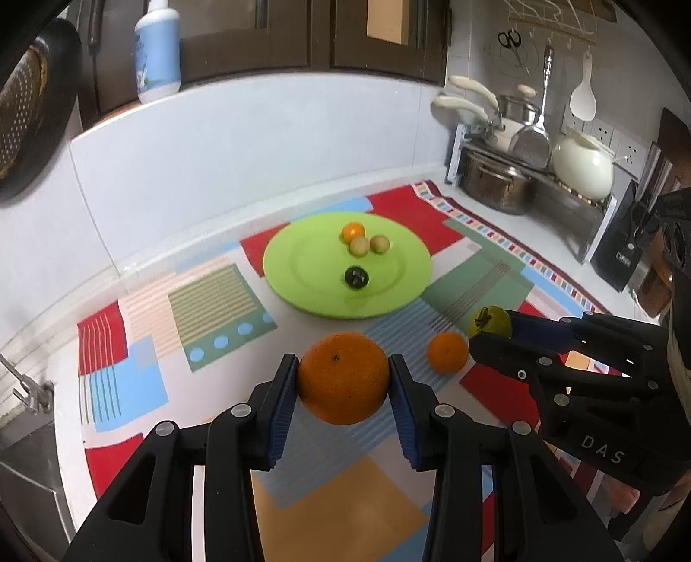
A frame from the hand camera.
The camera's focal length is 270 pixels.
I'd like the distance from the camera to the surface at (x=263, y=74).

approximately 11.2 in

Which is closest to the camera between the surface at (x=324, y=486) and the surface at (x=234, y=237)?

the surface at (x=324, y=486)

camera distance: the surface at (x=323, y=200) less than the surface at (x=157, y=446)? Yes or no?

no

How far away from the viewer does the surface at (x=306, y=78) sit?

approximately 10.9 in

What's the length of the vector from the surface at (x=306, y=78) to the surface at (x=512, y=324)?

approximately 14.9 in

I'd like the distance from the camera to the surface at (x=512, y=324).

approximately 5.4 in

